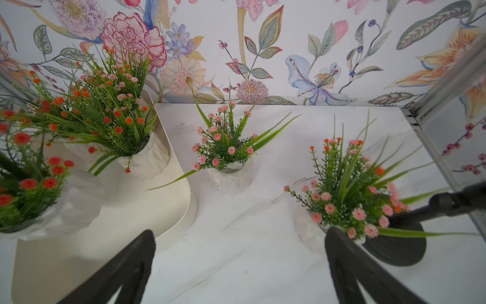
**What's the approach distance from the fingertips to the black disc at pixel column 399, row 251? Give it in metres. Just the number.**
0.12

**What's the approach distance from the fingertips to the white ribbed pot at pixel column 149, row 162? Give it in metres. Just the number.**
0.23

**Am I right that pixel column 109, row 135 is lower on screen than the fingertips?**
no

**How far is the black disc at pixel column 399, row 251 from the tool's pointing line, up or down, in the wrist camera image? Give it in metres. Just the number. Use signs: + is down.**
+0.18

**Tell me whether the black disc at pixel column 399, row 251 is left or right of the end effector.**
right

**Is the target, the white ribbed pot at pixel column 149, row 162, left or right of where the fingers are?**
left

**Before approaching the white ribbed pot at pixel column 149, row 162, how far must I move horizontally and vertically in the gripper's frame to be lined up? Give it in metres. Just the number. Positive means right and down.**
-0.18, +0.09

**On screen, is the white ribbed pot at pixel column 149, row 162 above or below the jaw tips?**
above

